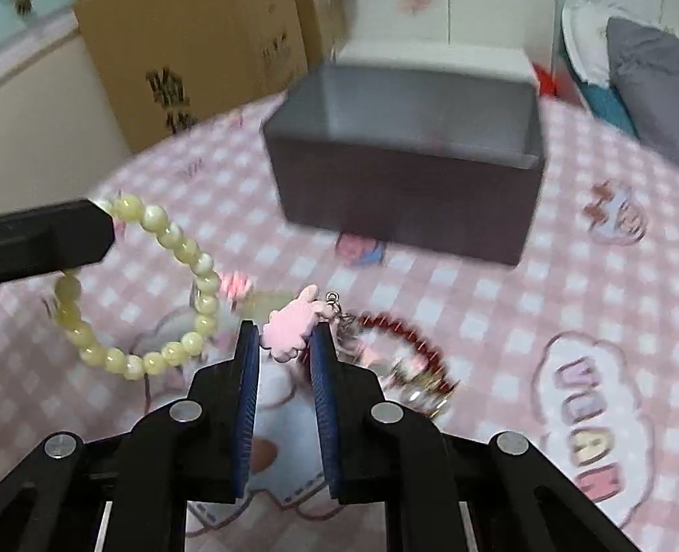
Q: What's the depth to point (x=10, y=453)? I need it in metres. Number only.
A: 0.149
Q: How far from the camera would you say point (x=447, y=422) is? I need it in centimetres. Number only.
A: 16.0
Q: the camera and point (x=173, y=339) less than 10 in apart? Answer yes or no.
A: Yes.
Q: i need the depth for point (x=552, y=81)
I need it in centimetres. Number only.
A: 112.3
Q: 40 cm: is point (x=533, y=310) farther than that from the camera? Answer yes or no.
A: No.
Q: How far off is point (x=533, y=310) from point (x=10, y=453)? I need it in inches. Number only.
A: 10.9
